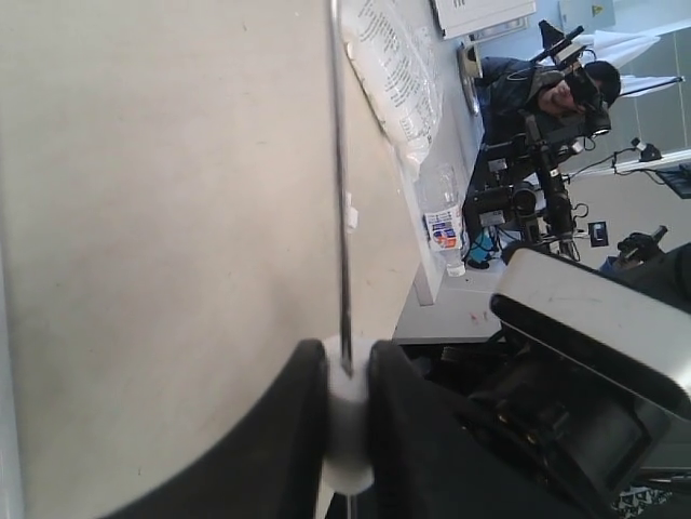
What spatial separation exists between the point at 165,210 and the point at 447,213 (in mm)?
621

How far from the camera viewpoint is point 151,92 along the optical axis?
0.34m

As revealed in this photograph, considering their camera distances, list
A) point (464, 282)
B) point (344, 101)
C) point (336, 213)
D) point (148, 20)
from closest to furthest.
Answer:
point (148, 20) < point (336, 213) < point (344, 101) < point (464, 282)

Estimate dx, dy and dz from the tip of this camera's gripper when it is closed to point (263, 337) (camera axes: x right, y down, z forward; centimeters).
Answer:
(-6.1, 4.4, 27.4)

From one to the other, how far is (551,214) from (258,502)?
144.8 centimetres

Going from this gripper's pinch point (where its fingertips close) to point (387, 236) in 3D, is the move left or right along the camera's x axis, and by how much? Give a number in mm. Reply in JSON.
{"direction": "right", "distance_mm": 56}

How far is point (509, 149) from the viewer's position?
6.274 ft

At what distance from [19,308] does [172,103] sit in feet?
0.57

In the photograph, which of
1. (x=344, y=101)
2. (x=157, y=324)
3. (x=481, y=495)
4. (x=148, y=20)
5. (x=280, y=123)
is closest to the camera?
(x=481, y=495)

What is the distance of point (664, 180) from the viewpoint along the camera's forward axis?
5.140 ft

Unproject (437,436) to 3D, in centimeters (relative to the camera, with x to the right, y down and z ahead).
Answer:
(1.4, 2.9, 7.8)

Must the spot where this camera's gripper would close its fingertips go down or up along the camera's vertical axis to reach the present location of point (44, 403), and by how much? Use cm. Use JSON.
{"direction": "down", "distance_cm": 4.1}

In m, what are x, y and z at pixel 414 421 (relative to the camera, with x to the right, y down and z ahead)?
(0.011, 0.029, 0.082)

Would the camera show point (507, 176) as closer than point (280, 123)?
No

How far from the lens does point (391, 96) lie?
734mm

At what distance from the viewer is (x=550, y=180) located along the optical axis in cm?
137.1

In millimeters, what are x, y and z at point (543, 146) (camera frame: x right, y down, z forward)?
(511, -226, 1369)

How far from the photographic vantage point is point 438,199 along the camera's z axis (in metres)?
0.89

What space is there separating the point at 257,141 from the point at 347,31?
307 millimetres

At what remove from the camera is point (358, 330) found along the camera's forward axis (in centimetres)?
56.2

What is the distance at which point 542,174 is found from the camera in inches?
54.58

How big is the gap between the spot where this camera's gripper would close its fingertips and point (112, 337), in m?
0.19

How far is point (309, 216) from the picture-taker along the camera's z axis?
505mm

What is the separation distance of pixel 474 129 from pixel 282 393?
74.28 inches

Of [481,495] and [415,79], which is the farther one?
[415,79]

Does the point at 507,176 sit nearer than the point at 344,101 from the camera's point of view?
No

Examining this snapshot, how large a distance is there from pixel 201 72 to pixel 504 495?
381 mm
